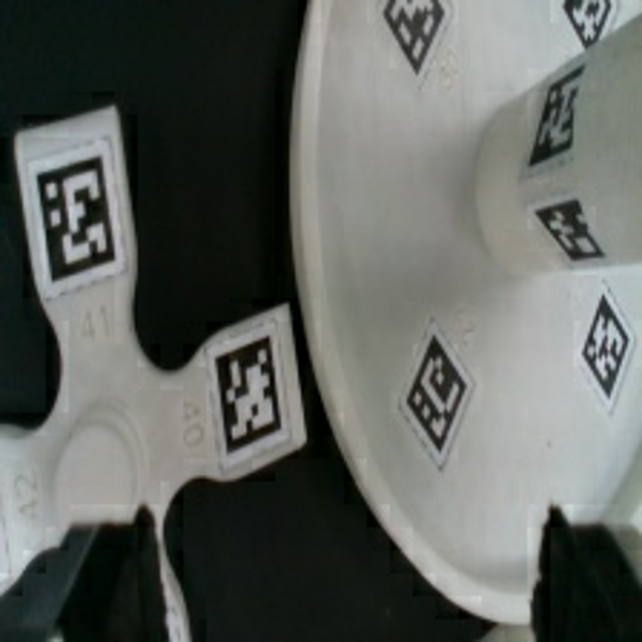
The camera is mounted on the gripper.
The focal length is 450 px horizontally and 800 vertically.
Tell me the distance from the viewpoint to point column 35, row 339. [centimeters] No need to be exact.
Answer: 16 cm
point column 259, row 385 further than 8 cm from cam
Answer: Yes
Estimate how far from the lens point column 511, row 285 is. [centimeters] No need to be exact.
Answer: 20 cm
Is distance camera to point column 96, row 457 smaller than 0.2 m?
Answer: Yes
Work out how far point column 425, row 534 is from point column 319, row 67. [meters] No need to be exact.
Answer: 0.11 m
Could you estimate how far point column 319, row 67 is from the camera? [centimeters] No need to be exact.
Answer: 16 cm
